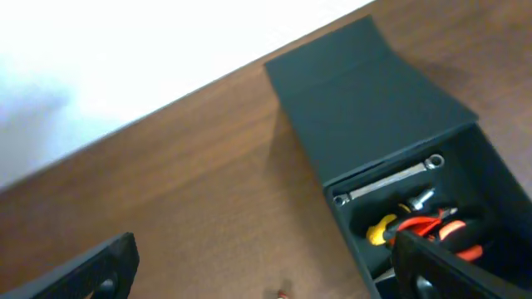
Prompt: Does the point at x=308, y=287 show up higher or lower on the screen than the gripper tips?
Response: Lower.

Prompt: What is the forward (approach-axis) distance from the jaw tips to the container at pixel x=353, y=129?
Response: 26.7 centimetres.

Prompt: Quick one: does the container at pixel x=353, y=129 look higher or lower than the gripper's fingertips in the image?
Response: Higher.

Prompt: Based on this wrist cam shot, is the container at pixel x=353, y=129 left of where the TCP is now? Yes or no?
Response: No.

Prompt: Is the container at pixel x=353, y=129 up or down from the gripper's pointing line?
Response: Down.

